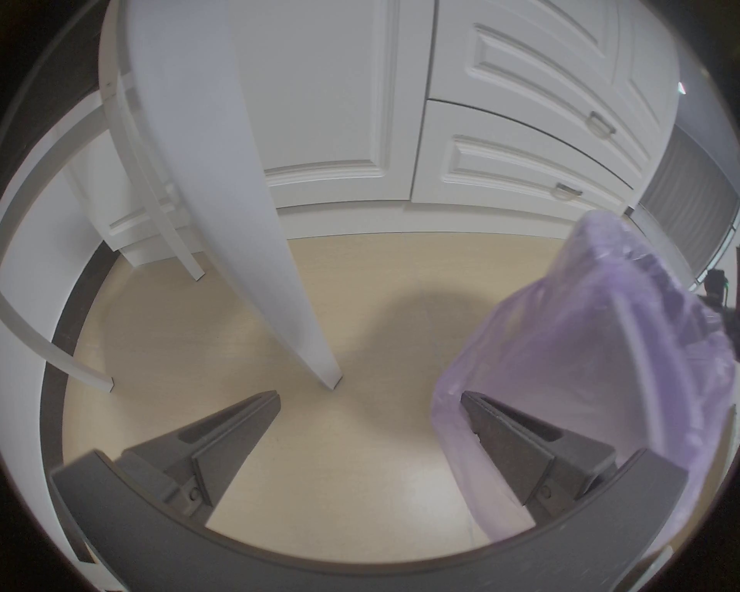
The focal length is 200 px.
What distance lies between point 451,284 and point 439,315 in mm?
76

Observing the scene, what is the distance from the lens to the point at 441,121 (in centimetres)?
23.3

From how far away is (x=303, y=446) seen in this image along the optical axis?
205 millimetres

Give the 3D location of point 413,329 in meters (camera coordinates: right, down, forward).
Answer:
(0.068, 0.051, 0.302)

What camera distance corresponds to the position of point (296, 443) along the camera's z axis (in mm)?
207

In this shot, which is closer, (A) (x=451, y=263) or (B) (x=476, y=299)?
(B) (x=476, y=299)

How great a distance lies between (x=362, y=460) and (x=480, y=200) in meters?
0.488

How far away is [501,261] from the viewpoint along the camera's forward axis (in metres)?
0.391

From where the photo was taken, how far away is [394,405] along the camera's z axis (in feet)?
0.789

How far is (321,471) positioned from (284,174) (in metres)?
0.434

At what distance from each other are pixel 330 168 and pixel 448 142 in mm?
200

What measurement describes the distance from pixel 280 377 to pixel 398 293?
0.749ft

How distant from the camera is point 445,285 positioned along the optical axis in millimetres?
352

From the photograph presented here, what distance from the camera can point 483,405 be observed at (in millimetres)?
73

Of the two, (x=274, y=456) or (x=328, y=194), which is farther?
(x=328, y=194)

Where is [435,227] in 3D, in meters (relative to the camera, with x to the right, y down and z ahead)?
(0.149, -0.156, 0.423)

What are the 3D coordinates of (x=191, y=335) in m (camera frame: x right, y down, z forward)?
(-0.317, 0.069, 0.278)

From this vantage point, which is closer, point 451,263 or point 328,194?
point 328,194

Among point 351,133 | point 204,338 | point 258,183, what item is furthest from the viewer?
point 204,338

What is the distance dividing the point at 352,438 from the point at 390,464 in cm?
5.7

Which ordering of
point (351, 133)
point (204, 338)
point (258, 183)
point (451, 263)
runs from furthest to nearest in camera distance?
point (451, 263), point (204, 338), point (351, 133), point (258, 183)

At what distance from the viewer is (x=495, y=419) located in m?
0.062

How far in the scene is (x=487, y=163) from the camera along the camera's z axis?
288 millimetres
